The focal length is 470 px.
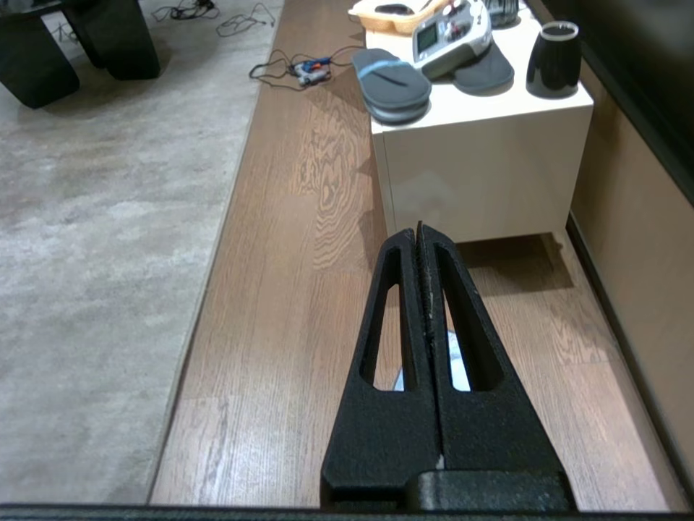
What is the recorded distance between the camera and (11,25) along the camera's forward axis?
1.800 m

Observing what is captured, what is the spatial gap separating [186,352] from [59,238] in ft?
2.154

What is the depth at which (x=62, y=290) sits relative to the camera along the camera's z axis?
124.6cm

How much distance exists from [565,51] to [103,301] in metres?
1.167

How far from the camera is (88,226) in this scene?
4.650ft

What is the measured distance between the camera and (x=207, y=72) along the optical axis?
6.596 ft

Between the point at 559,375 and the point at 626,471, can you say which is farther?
the point at 559,375

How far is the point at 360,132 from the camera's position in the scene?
1.557m

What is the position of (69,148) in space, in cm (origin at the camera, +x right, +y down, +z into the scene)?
(-101.4, -40.9, 174.6)

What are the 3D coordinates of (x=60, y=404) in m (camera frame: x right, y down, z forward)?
(-0.608, 0.304, 1.014)

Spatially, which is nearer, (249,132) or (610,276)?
(610,276)

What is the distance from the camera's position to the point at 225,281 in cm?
118.1

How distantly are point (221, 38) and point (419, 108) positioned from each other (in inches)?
71.21

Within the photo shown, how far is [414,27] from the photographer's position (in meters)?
1.017

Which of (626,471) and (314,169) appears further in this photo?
(314,169)

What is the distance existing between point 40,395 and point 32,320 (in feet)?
0.797

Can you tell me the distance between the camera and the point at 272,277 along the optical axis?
116.6cm

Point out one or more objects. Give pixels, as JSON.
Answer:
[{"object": "cloth", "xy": [457, 362]}]
